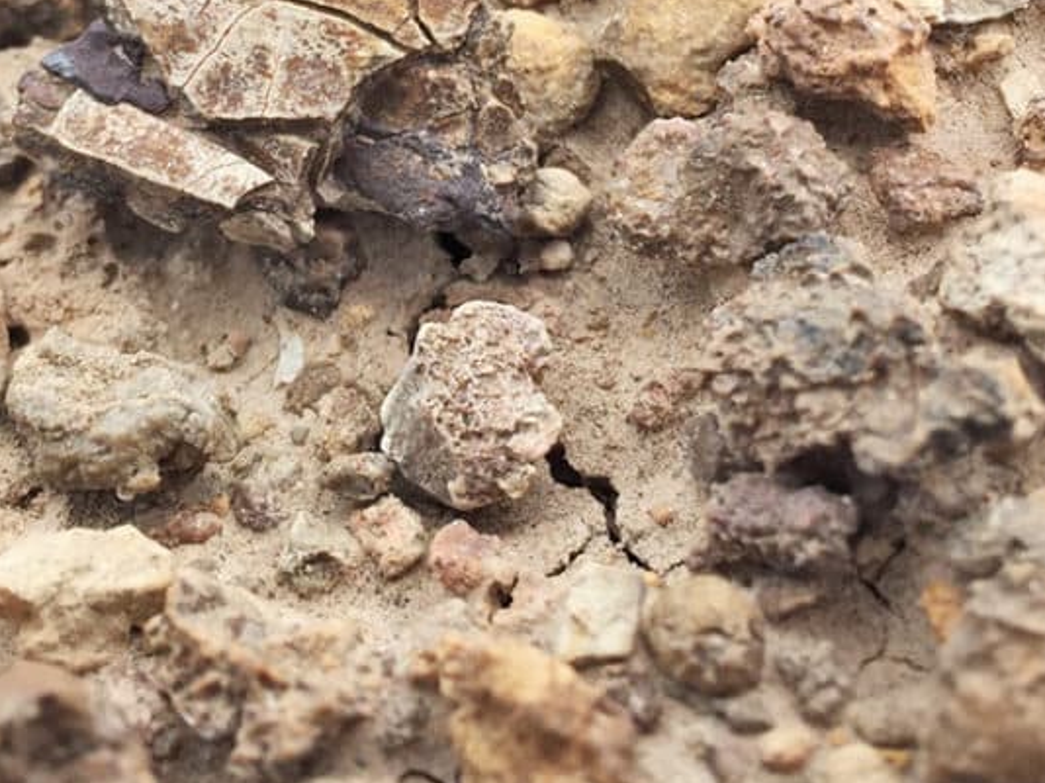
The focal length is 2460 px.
From the lens, the limestone chunk at column 112, row 415 is about 27 centimeters away.
The distance between the camera and the rock fragment at column 850, row 372 comes out to 25 centimeters.
The 3D distance between the spot at pixel column 746, row 63 and the limestone chunk at column 112, row 415 comes to 8 centimeters.
From the viewpoint of this photo, the spot at pixel column 603, row 410 is 28 centimeters away.
The pebble at column 726, row 184 has a depth from the camera of 27 centimeters.
Measured in 3D, the distance from the rock fragment at column 850, row 372 to the spot at pixel column 488, row 543 is 4 centimeters.
